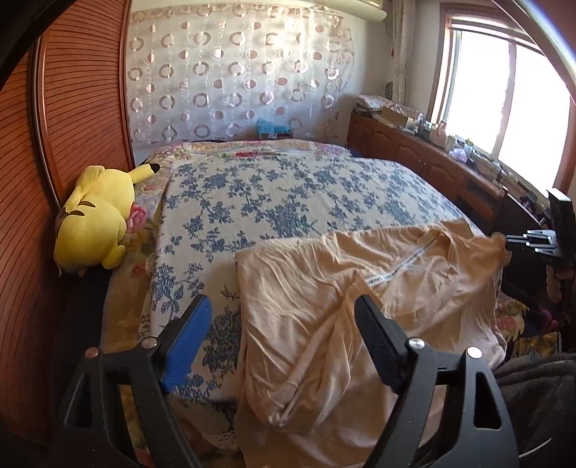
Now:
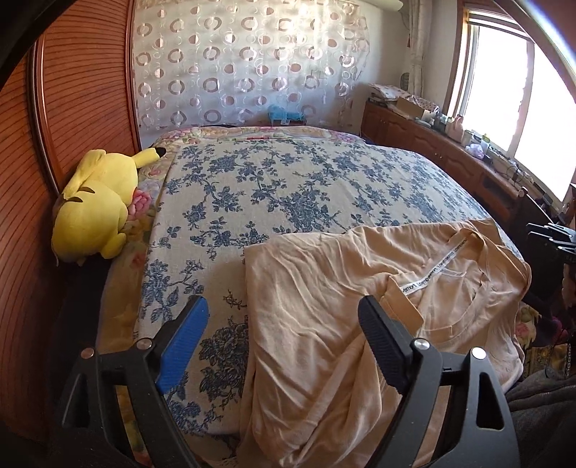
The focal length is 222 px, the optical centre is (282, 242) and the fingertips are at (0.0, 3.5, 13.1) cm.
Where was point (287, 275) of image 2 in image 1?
[270, 271]
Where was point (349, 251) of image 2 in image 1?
[321, 252]
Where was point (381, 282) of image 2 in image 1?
[349, 276]
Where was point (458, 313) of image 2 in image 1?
[423, 301]
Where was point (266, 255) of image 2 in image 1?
[253, 256]
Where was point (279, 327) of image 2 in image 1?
[264, 309]
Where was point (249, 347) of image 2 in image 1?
[241, 327]
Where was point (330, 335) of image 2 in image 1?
[306, 317]
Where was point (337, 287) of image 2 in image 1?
[311, 280]
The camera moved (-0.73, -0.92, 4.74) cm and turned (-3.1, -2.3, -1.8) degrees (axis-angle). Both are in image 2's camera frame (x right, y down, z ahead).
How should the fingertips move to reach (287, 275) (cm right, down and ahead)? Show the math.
Same point in image 1: (270, 271)
Lens distortion: small
With the camera's turn undone = (270, 271) rotated by (3.1, 2.3, 1.8) degrees = (278, 259)
Disparity in y = 259 − 275 = -16 px
Pixels from centre = 259 − 242 = 17 px
Depth = (focal length × move down − pixels from centre × move ahead) ÷ disparity = (222 × (-0.92) − 17 × 4.74) ÷ (-16) = (-204.24 − 80.58) ÷ (-16) = -284.82 ÷ (-16) = 17.8 cm
Right of the camera = (x − centre x) × depth ÷ focal length = (287 − 282) × 17.8 ÷ 222 = 0.4 cm
Down from the camera = (y − centre y) × depth ÷ focal length = (275 − 242) × 17.8 ÷ 222 = 2.6 cm
Offset = (right, down, depth) − fingertips = (0.4, 2.6, 17.8) − (0.0, 3.5, 13.1) = (0.4, -0.9, 4.7) cm
Would closing now pinch that exact spot? no
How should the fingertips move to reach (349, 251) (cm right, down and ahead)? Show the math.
Same point in image 1: (321, 252)
Lens distortion: too large to triangulate
Estimated depth ≈ 20.1 cm
Right of the camera ≈ 6.2 cm
Down from the camera ≈ 0.9 cm
Offset = (right, down, depth) − fingertips = (6.2, 0.9, 20.1) − (0.0, 3.5, 13.1) = (6.2, -2.6, 7.0) cm
Would closing now pinch that exact spot? no
